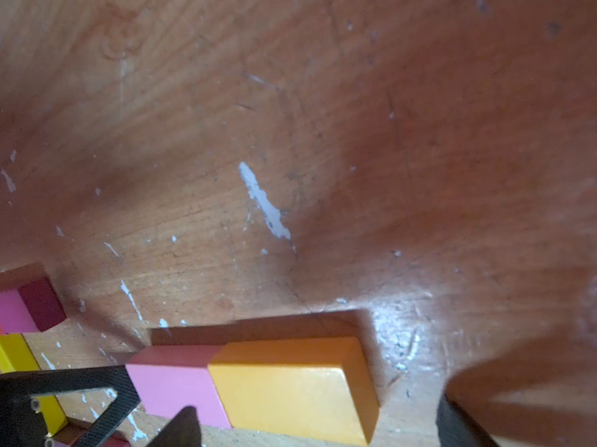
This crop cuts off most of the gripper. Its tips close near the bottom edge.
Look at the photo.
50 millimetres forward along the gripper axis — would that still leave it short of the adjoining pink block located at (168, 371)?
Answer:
no
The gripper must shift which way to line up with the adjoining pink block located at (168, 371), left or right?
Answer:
Left, no doubt.
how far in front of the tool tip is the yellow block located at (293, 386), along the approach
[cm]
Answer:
About 1.0 centimetres, forward only.
